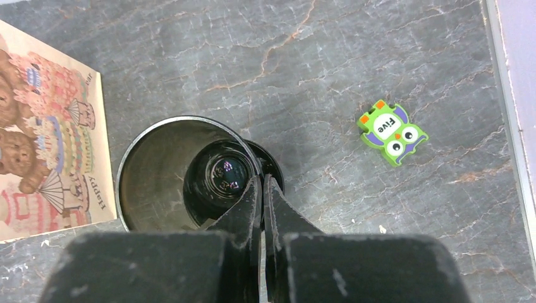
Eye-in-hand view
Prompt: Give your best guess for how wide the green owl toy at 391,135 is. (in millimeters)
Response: Approximately 67 millimeters.

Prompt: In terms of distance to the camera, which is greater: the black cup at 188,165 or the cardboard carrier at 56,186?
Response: The cardboard carrier, I'd say.

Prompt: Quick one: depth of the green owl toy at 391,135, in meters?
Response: 0.309 meters from the camera.

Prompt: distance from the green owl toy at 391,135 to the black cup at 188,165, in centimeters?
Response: Approximately 22.6 centimeters.

